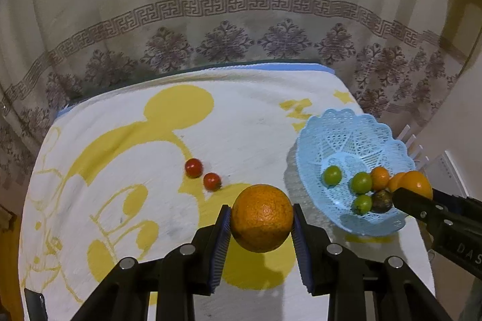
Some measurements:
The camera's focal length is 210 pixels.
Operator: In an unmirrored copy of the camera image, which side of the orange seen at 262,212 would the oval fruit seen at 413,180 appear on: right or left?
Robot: right
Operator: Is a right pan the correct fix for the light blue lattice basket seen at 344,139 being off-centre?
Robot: yes
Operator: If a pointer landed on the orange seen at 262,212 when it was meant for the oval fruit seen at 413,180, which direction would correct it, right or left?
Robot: right
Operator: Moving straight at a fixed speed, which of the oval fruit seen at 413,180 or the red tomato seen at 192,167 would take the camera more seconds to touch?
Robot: the red tomato
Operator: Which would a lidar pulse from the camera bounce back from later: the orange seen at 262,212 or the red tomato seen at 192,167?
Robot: the red tomato
